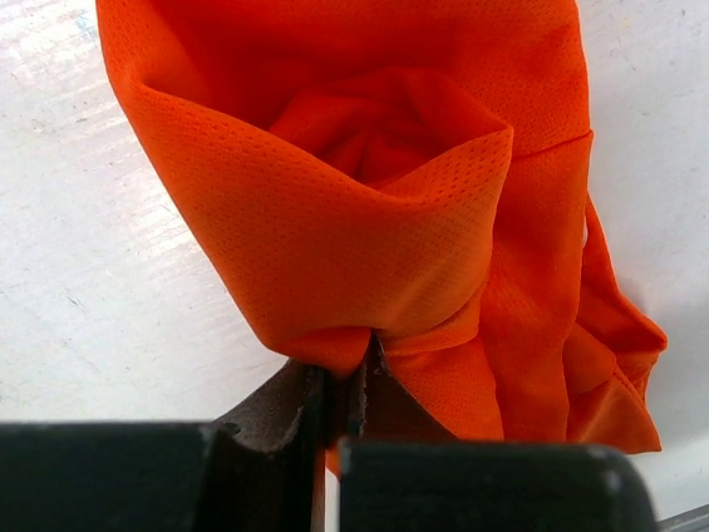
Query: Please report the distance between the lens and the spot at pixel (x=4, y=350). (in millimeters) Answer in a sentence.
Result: It's roughly 160 millimetres from the lens.
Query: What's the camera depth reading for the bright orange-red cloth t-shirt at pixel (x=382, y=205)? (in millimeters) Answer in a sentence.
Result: I'd estimate 91 millimetres.
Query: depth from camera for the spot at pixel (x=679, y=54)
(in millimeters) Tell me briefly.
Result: Looks like 138 millimetres.
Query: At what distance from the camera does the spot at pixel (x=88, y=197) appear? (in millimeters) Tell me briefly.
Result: Around 137 millimetres.
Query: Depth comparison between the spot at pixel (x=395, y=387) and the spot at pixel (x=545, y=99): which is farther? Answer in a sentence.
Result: That would be the spot at pixel (x=545, y=99).
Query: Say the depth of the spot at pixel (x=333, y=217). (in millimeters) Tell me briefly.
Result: Maybe 91 millimetres.
